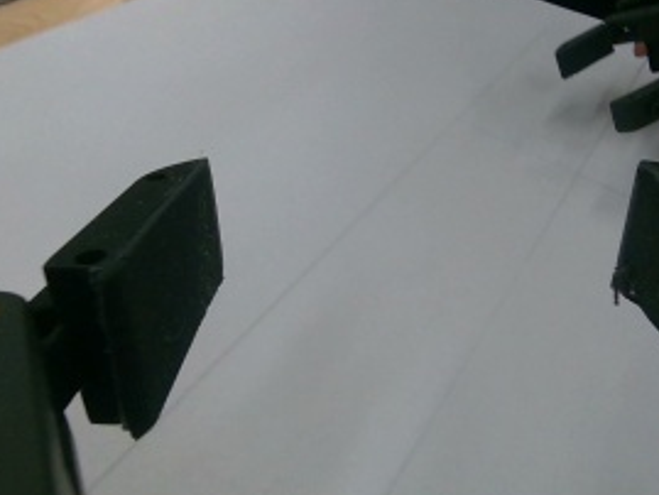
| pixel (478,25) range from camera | 0.476m |
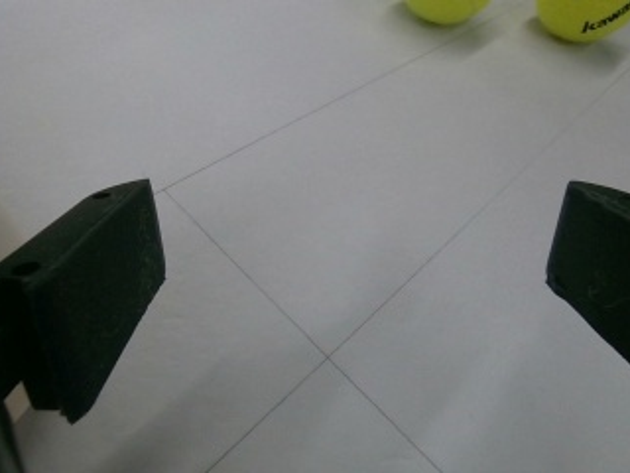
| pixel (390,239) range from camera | 0.163m |
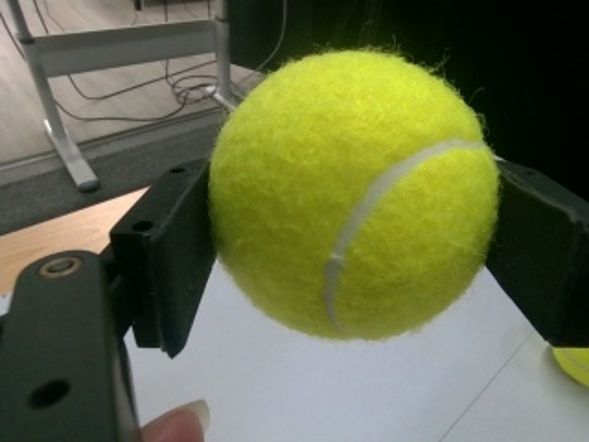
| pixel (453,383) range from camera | 0.306m |
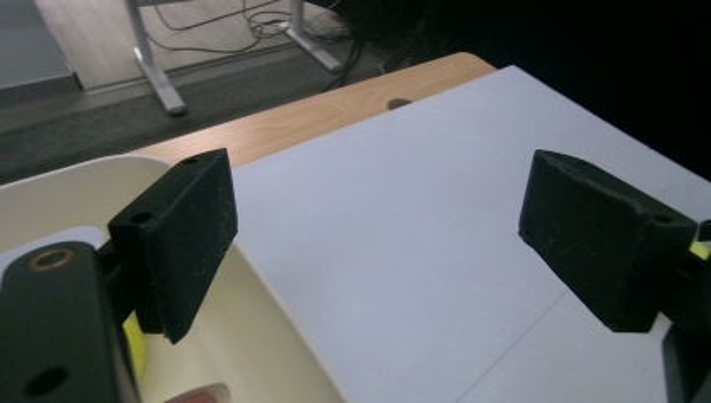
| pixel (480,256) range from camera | 0.359m |
